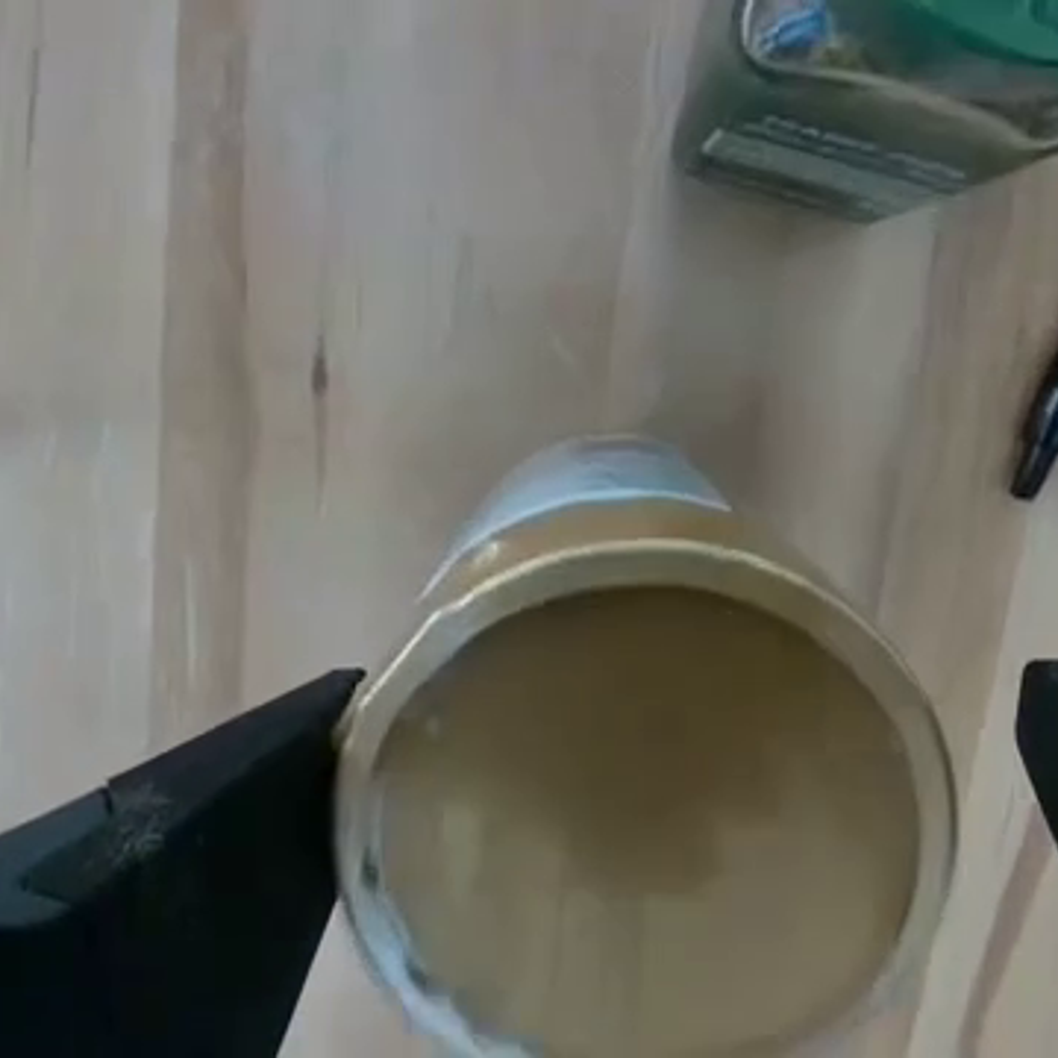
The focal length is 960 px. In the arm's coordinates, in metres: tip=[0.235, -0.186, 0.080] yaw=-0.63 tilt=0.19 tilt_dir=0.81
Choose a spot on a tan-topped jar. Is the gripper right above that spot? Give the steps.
Tan-topped jar: pixel (645, 833)
Spot straight below the gripper: (684, 702)
Error right in the picture ≈ -0.006 m
Error up in the picture ≈ -0.006 m
Picture right, in the arm's axes = (cos(yaw), sin(yaw)) = (cos(-0.63), sin(-0.63)) = (0.808, -0.589)
Picture up, in the arm's axes = (-sin(yaw), cos(yaw)) = (0.589, 0.808)
Move = error right × picture right + error up × picture up = -0.006 × (0.808, -0.589) + (-0.006) × (0.589, 0.808) = (-0.008, -0.001) m
Goal = tip + move = (0.235, -0.186) + (-0.008, -0.001) = (0.227, -0.187) m
Distance to move = √((-0.008)² + (-0.001)²) = 0.008 m
Lined up (within 0.02 m)? 0.008 < 0.02, so yes
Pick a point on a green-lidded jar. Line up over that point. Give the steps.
Green-lidded jar: pixel (868, 104)
Spot straight below the gripper: (684, 702)
Error right in the picture ≈ 0.021 m
Error up in the picture ≈ 0.067 m
Picture right, in the arm's axes = (cos(yaw), sin(yaw)) = (cos(-0.63), sin(-0.63)) = (0.808, -0.589)
Picture up, in the arm's axes = (-sin(yaw), cos(yaw)) = (0.589, 0.808)
Move = error right × picture right + error up × picture up = 0.021 × (0.808, -0.589) + 0.067 × (0.589, 0.808) = (0.056, 0.042) m
Goal = tip + move = (0.235, -0.186) + (0.056, 0.042) = (0.291, -0.144) m
Distance to move = √(0.056² + 0.042²) = 0.070 m
Lined up already (within 0.02 m)? 0.070 ≥ 0.02, so no
